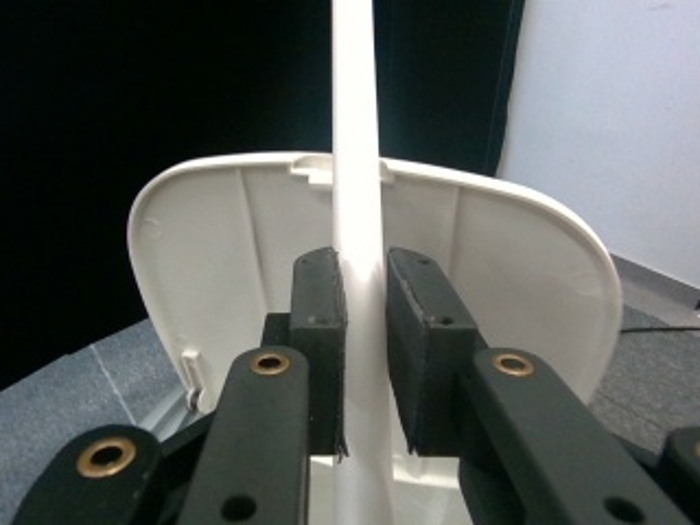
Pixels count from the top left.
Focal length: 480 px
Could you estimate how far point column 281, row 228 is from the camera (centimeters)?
It's roughly 15.5 cm from the lens.

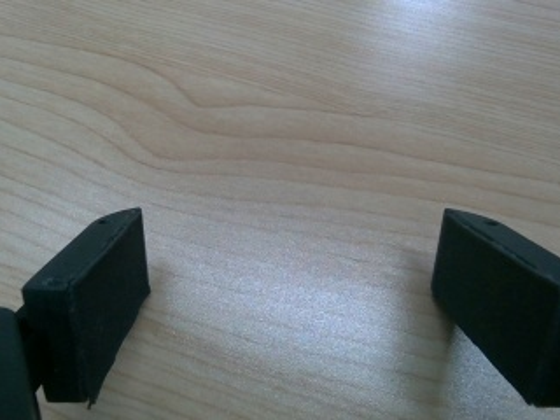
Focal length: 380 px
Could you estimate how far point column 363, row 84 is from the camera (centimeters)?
It's roughly 14.2 cm from the lens.

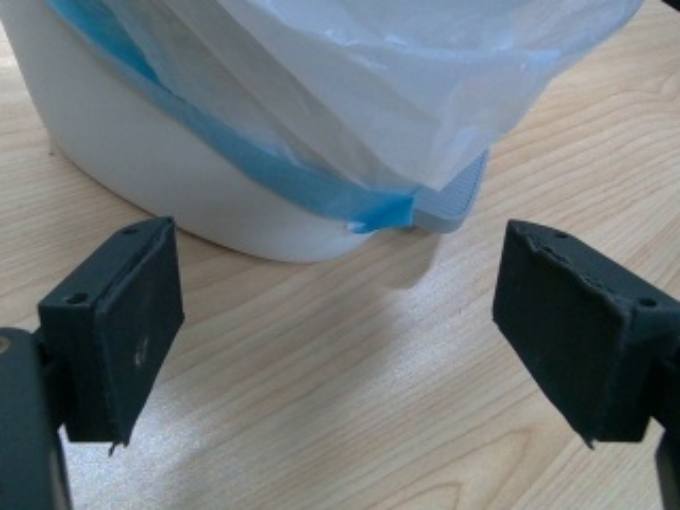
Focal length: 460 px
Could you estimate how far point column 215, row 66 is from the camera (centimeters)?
It's roughly 11.5 cm from the lens.

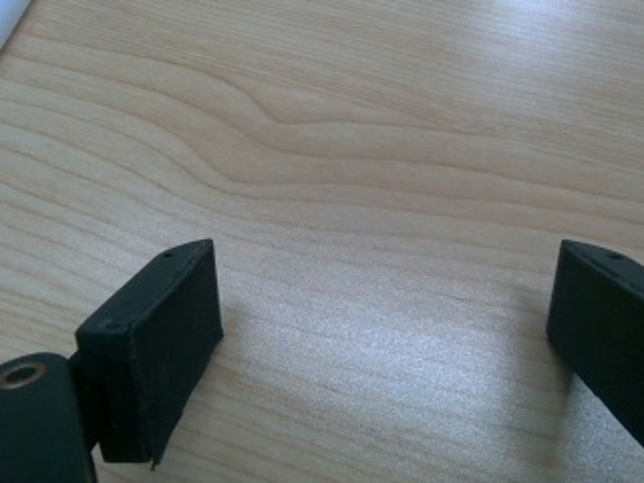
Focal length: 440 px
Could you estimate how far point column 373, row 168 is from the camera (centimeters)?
It's roughly 12.6 cm from the lens.

